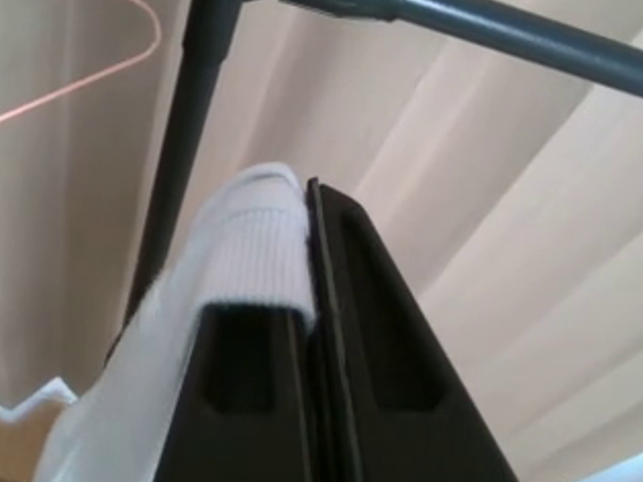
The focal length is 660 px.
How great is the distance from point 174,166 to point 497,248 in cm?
55.0

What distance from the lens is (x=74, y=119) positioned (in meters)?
0.749

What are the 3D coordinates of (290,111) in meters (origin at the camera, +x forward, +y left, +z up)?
(0.706, 0.033, 0.137)

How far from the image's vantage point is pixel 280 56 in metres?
0.663

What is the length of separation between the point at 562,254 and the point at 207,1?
648 millimetres

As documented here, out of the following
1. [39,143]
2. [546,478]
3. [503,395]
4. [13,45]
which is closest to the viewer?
[13,45]

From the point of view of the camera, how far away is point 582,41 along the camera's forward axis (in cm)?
30.0

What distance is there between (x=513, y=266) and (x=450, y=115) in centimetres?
26.0

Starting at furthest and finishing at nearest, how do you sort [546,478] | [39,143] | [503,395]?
[546,478] → [503,395] → [39,143]

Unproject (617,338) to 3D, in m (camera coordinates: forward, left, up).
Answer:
(0.964, -0.403, -0.133)

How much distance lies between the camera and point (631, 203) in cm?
75.3

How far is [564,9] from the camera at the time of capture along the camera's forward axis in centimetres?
57.5

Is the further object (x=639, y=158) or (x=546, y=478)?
(x=546, y=478)

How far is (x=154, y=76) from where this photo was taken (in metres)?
0.616

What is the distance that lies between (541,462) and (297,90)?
974mm

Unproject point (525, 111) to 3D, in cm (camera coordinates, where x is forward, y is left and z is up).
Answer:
(66.5, -19.4, 12.4)

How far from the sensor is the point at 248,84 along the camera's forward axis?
2.225ft

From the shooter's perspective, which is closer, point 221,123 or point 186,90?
point 186,90

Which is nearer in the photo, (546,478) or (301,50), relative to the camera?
(301,50)

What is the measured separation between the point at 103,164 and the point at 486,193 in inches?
17.19

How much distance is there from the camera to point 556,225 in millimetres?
789

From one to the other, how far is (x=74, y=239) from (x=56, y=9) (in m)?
0.363

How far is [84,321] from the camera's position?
1.029 meters
